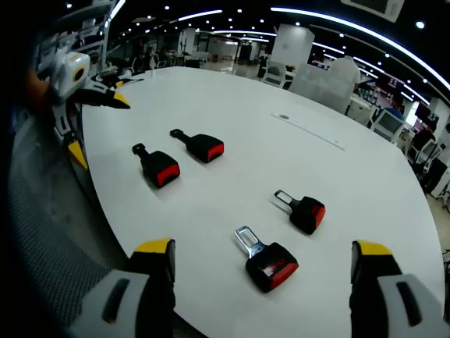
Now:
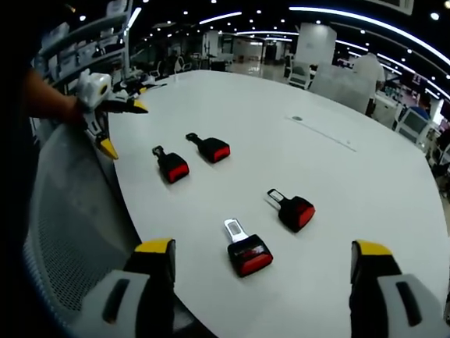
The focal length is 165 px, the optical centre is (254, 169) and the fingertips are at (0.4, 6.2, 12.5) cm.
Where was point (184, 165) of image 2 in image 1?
[174, 165]
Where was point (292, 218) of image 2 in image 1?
[306, 221]
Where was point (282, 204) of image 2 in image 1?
[292, 206]
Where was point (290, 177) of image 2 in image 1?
[289, 176]
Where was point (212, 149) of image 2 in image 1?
[204, 147]
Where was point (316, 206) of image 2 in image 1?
[325, 206]
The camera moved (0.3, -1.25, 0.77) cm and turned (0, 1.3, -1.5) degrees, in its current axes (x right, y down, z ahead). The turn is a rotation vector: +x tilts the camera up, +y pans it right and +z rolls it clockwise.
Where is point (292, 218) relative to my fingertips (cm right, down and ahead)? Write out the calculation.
In image 1: (306, 221)
Lens distortion: small
Without the rotation = (306, 221) rotated by (0, -1.3, 1.5) degrees = (301, 222)
Disparity in x = 301 - 292 = 9 px, too small to triangulate
Estimated depth ≈ 24.5 cm
Right of the camera ≈ 5.9 cm
Down from the camera ≈ 7.6 cm
From the fingertips = (right, down, depth) - fingertips = (5.9, 7.6, 24.5) - (0.4, 6.2, 12.5) = (5.5, 1.4, 12.0) cm
Is that point where the fingertips would close? no
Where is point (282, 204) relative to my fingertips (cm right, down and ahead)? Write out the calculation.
In image 1: (292, 206)
Lens distortion: small
Without the rotation = (292, 206) rotated by (0, -1.3, 1.5) degrees = (287, 207)
Disparity in x = 287 - 282 = 5 px, too small to triangulate
Estimated depth ≈ 26.8 cm
Right of the camera ≈ 4.7 cm
Down from the camera ≈ 5.7 cm
From the fingertips = (right, down, depth) - fingertips = (4.7, 5.7, 26.8) - (0.4, 6.2, 12.5) = (4.3, -0.5, 14.3) cm
Is that point where the fingertips would close? no
